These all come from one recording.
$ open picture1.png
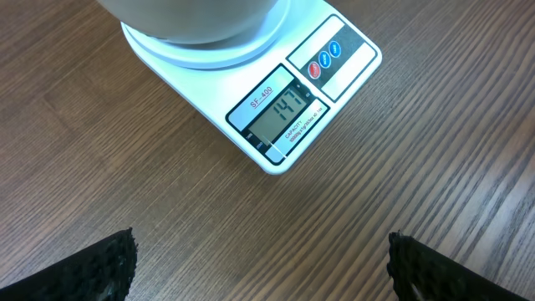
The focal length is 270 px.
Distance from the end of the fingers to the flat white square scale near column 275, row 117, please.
roughly 13.2 centimetres
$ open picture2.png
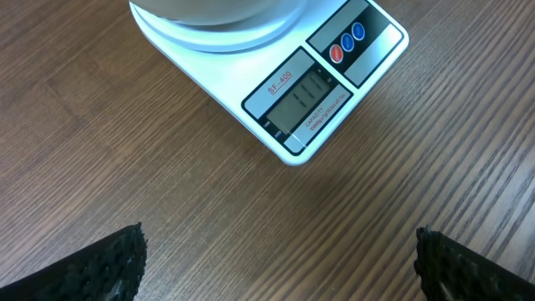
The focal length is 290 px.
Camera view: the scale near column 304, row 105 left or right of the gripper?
right
